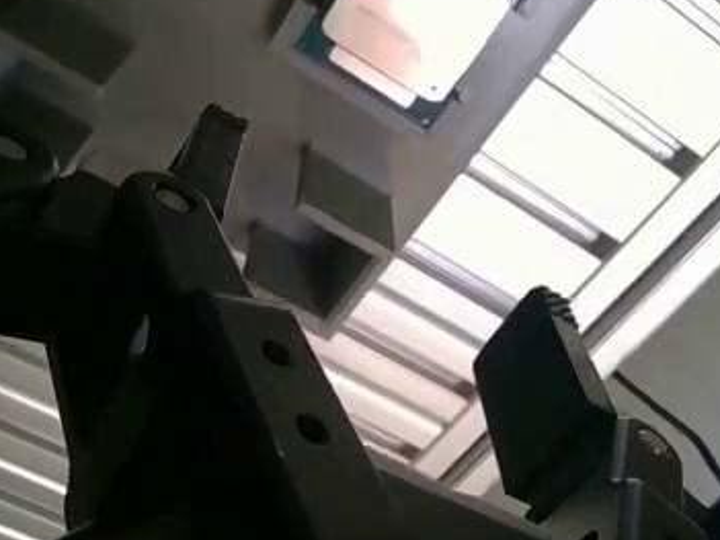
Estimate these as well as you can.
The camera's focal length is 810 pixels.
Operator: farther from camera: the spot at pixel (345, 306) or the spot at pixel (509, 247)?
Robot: spot at pixel (509, 247)
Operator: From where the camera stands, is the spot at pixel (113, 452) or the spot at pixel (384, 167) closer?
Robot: spot at pixel (113, 452)
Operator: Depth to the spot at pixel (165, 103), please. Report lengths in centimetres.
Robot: 25.2
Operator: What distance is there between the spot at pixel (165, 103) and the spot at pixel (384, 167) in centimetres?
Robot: 7.2
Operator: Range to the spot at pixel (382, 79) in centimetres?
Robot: 23.6
